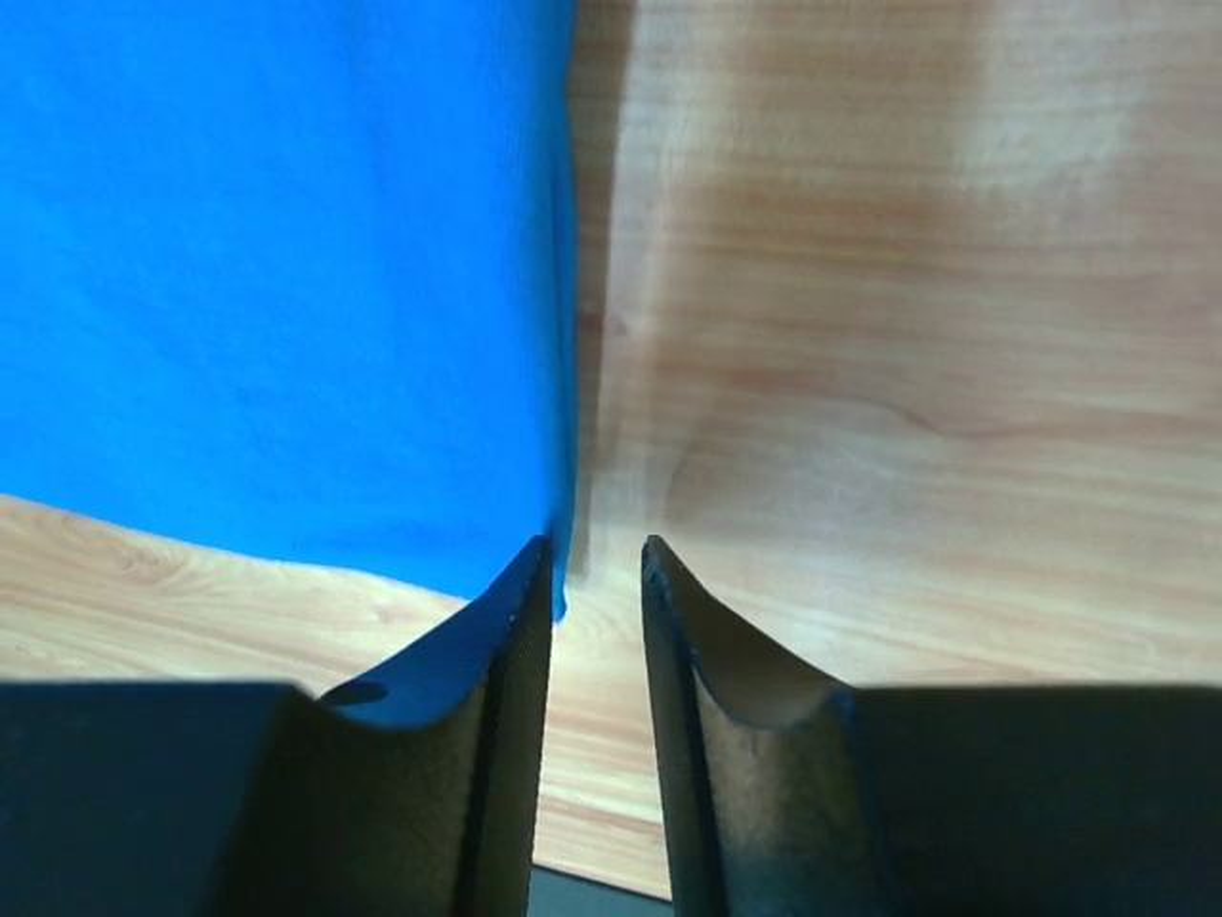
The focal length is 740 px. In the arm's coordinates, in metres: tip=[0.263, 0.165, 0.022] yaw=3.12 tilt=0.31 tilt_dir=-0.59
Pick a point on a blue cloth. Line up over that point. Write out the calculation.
Blue cloth: pixel (291, 234)
Going straight down, the gripper lands at: (609, 522)
Offset right in the picture ≈ -0.051 m
Offset up in the picture ≈ 0.062 m
Picture right, in the arm's axes = (cos(yaw), sin(yaw)) = (cos(3.12), sin(3.12)) = (-1.000, 0.022)
Picture up, in the arm's axes = (-sin(yaw), cos(yaw)) = (-0.022, -1.000)
Move = offset right · picture right + offset up · picture up = -0.051 · (-1.000, 0.022) + 0.062 · (-0.022, -1.000) = (0.050, -0.063) m
Target = tip + move = (0.263, 0.165) + (0.050, -0.063) = (0.313, 0.102) m
Length of the move = √(0.050² + (-0.063)²) = 0.080 m
Lined up before the move (within 0.02 m)? 0.080 ≥ 0.02, so no
